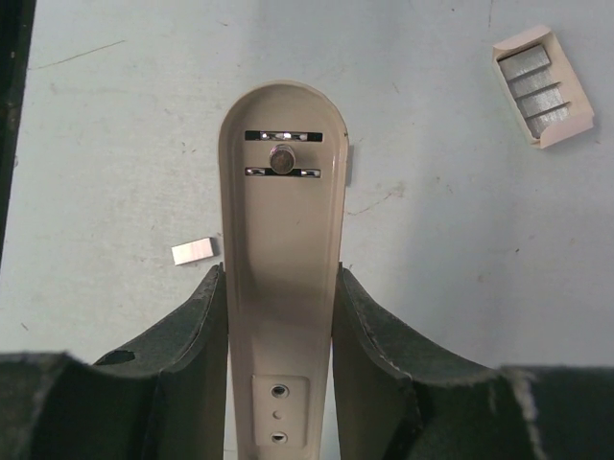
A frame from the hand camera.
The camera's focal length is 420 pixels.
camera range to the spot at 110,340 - 0.270 m.
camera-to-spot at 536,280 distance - 0.242 m.
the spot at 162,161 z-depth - 0.271 m.
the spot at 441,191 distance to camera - 0.250 m.
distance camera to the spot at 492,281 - 0.245 m.
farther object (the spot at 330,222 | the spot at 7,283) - The spot at 7,283.
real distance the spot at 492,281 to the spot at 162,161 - 0.219 m.
